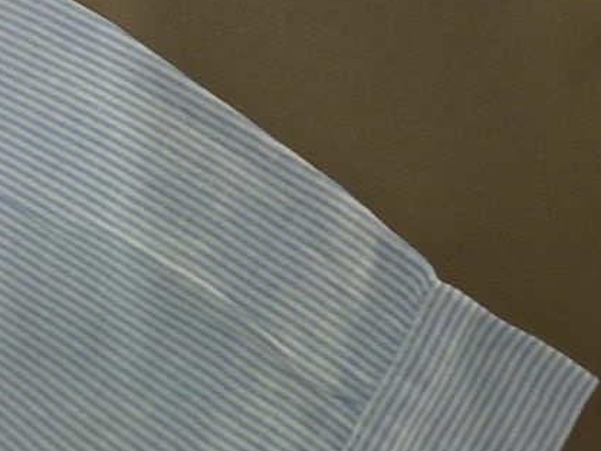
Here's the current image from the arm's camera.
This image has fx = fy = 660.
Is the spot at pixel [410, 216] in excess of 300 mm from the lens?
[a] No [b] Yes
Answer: [a] No
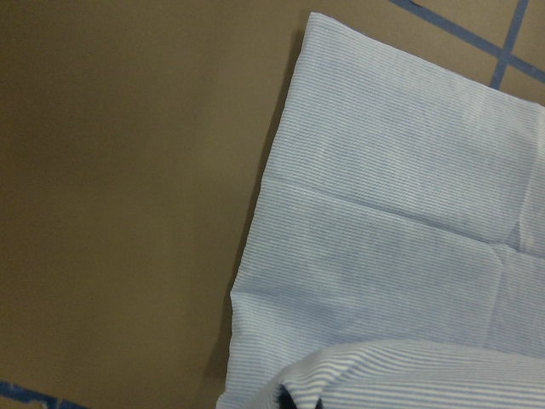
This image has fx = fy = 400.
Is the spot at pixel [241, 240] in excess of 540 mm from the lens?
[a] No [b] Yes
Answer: [a] No
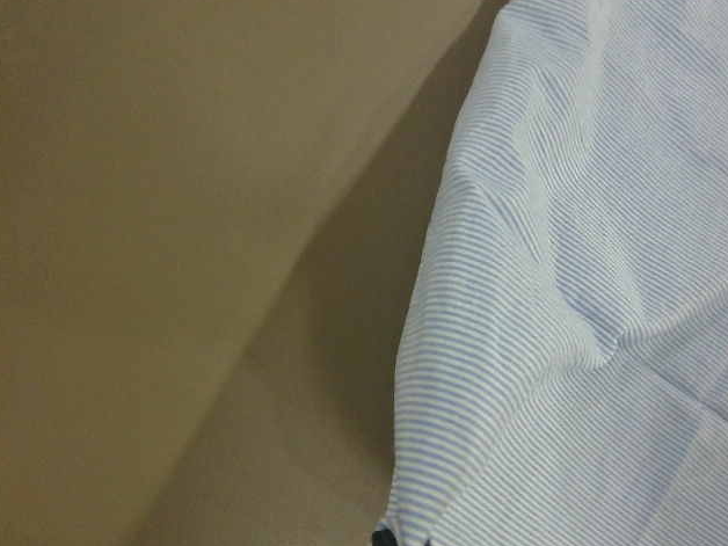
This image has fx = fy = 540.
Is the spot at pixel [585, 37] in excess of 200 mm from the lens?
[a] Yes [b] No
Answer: [a] Yes
